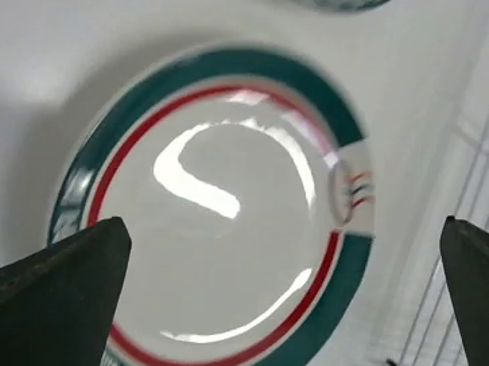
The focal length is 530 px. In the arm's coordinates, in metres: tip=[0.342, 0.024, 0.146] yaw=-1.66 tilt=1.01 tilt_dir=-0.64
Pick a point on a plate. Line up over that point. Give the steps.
Plate: at (229, 156)
Where the gripper would land: (114, 191)
Gap right in the picture ≈ 0.063 m
Gap up in the picture ≈ 0.014 m
Picture right, in the arm's axes = (cos(yaw), sin(yaw)) = (cos(-1.66), sin(-1.66)) = (-0.089, -0.996)
Picture up, in the arm's axes = (-sin(yaw), cos(yaw)) = (0.996, -0.089)
Move = gap right · picture right + gap up · picture up = 0.063 · (-0.089, -0.996) + 0.014 · (0.996, -0.089) = (0.008, -0.064) m
New position = tip + move = (0.342, 0.024) + (0.008, -0.064) = (0.350, -0.040) m
Length of the move = √(0.008² + (-0.064)²) = 0.064 m
Already lined up (within 0.02 m)? 0.064 ≥ 0.02, so no
